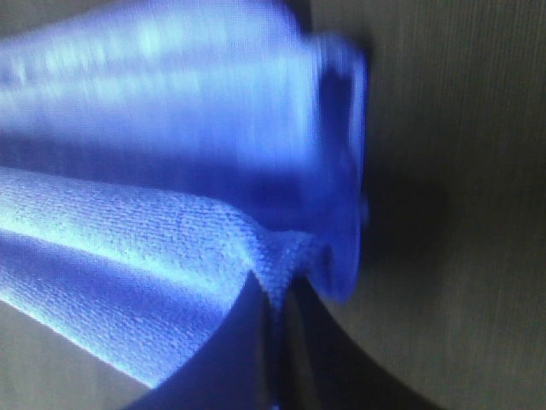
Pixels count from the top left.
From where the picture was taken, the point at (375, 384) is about 2.6 in away.
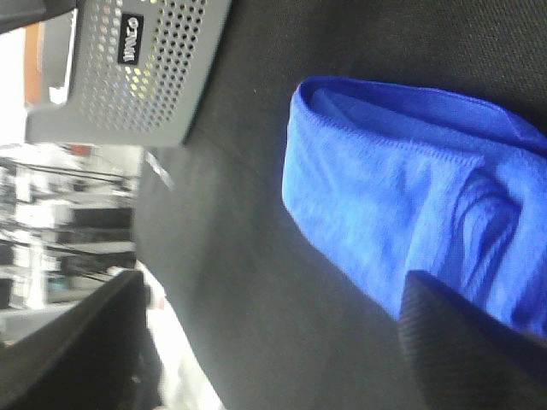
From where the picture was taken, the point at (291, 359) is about 13.2 in away.
